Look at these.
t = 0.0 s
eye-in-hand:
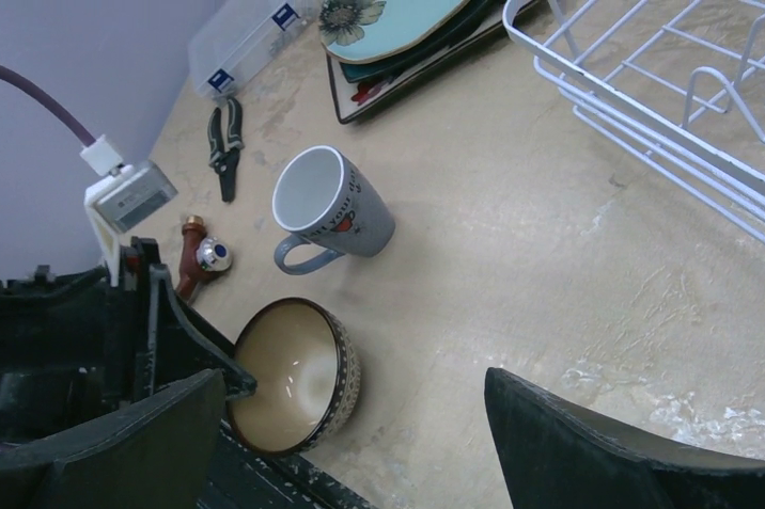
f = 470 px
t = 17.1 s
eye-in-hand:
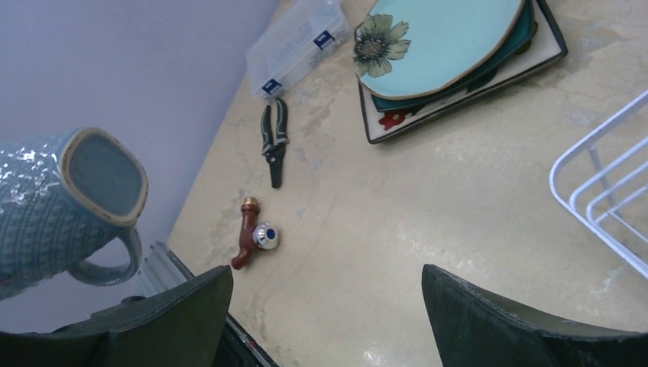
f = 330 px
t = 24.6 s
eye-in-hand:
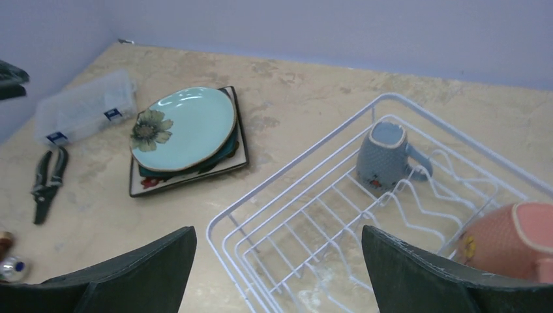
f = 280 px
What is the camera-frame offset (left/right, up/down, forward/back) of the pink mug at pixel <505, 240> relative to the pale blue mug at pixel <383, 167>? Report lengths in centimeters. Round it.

8cm to the right; 6cm down; 10cm back.

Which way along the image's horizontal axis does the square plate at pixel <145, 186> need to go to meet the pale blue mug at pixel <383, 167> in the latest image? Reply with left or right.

Right.

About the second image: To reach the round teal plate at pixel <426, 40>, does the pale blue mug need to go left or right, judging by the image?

Right.

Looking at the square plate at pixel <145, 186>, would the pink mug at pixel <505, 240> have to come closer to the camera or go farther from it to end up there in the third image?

Farther.

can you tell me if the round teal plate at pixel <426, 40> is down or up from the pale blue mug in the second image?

Up.

